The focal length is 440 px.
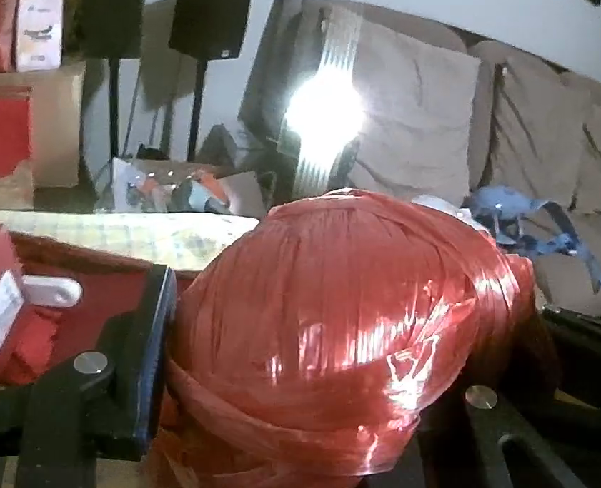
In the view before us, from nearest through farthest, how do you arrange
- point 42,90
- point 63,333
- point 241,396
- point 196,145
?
point 241,396, point 63,333, point 42,90, point 196,145

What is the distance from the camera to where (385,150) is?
1117 mm

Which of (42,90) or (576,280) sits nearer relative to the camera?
(42,90)

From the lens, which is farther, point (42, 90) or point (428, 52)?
point (428, 52)

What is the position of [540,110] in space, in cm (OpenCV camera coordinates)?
(87.0, -42.2, 134.9)

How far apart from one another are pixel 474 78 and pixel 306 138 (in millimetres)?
744

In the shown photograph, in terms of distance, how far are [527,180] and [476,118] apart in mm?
307

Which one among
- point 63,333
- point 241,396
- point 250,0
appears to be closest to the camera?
point 241,396

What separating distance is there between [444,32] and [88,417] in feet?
4.828

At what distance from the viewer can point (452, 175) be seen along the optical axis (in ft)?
4.036

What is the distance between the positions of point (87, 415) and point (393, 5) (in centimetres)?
147.1

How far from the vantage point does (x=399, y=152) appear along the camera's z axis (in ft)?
3.731

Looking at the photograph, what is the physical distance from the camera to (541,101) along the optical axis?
134.4 cm

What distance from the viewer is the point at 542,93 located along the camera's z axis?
134.1 cm

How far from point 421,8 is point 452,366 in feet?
4.916

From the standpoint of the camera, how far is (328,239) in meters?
0.102

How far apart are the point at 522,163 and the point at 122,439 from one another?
1540 mm

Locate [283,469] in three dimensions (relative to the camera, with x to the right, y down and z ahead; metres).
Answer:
(-0.001, 0.044, 0.077)

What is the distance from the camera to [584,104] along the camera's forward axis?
143.2cm

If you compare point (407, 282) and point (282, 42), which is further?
point (282, 42)

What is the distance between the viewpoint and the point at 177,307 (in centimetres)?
10.5

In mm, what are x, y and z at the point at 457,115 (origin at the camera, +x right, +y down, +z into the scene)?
(482, -360, 1226)

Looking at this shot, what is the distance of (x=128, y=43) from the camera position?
32.99 inches
